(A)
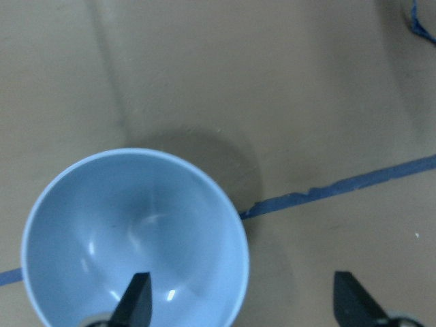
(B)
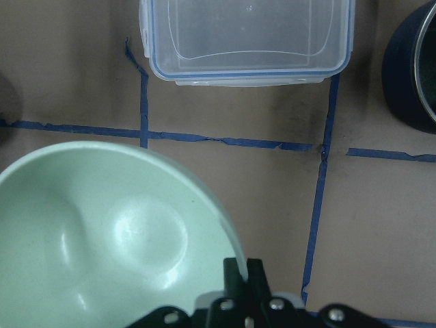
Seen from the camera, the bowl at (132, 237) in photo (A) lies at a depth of 23.3 cm.
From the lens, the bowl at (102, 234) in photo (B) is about 20.0 cm away.
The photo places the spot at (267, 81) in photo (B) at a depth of 32.7 cm.
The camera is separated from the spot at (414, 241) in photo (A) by 24.0 cm.
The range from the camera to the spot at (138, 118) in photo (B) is 41.2 cm.
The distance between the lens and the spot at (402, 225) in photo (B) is 41.5 cm.
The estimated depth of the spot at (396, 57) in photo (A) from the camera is 23.5 cm.
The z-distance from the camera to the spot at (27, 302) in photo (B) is 17.5 cm.
